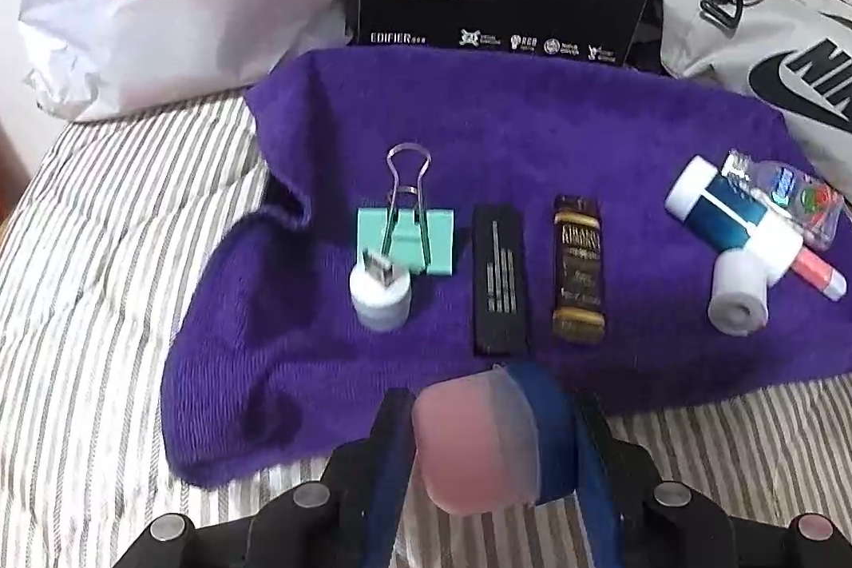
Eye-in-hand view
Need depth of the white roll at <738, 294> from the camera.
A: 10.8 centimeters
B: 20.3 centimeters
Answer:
B
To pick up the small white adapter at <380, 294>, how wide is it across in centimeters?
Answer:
2.3 centimeters
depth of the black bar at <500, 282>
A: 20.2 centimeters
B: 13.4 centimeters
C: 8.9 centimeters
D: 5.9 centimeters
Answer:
A
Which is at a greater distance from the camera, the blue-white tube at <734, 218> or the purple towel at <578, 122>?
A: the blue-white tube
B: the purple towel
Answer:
B
